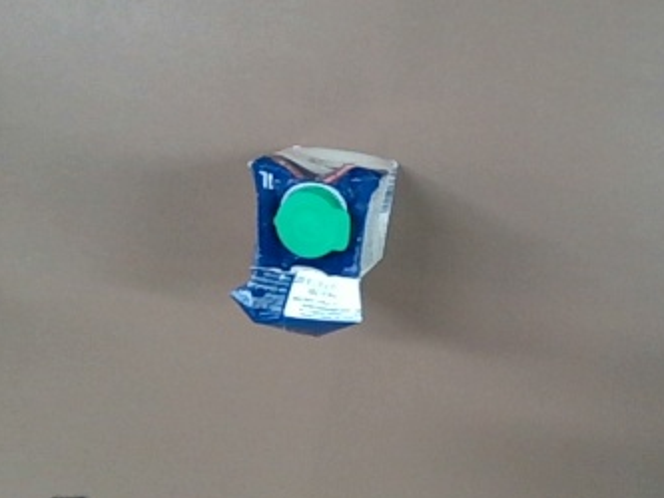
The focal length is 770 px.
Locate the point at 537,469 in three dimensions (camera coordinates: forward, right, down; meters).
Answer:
(0.561, 0.152, 0.162)

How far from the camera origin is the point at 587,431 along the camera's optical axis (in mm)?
553

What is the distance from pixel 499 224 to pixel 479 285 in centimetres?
4.6

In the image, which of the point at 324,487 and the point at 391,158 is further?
the point at 324,487

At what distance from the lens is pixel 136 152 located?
0.557m

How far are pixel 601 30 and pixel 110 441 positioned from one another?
463mm

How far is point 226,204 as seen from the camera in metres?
0.555

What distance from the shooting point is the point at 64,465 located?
600 mm

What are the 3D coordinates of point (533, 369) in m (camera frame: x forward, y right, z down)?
(0.550, 0.146, 0.087)

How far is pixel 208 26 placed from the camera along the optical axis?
538mm

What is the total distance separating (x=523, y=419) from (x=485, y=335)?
69 millimetres

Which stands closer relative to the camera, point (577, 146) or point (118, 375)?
point (577, 146)

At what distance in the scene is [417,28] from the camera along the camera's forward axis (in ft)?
1.714

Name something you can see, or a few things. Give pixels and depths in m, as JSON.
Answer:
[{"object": "milk", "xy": [314, 242], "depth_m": 0.355}]

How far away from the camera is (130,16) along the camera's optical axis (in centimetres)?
54.2

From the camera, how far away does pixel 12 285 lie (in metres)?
0.582

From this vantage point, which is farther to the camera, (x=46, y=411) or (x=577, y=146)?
(x=46, y=411)

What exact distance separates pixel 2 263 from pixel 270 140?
219 mm
